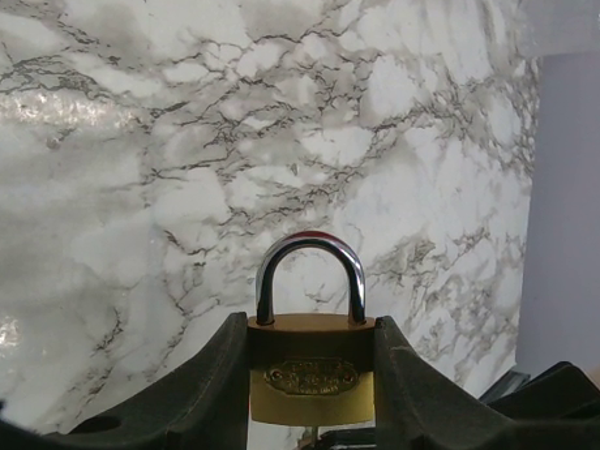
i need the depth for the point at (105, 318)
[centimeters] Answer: Looks like 21.7 cm.
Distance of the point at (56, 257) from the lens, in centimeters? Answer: It's about 20.0 cm away.
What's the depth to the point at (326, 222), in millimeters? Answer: The point at (326, 222) sits about 329 mm away.
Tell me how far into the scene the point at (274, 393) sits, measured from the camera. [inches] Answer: Approximately 5.7 in.
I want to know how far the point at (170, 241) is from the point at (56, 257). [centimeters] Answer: Roughly 5.1 cm in a straight line.
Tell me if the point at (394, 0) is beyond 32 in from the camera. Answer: no
